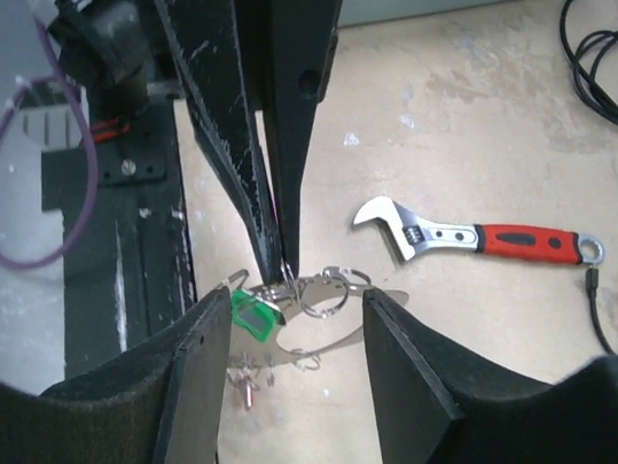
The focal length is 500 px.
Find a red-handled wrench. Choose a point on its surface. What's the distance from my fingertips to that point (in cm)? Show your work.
Where the fingertips would meet: pixel (297, 284), depth: about 14.8 cm
Red-handled wrench: pixel (553, 246), depth: about 49.0 cm
Forward = object depth - fingertip depth = 49.0 - 14.8 = 34.2 cm
Right of the fingertips: about 24.8 cm
Down from the fingertips: about 2.3 cm
Total distance = sqrt(forward^2 + right^2 + down^2) = sqrt(34.2^2 + 24.8^2 + 2.3^2) = 42.3 cm
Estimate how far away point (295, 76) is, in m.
0.16
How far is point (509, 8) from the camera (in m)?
0.64
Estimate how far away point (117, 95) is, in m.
0.47
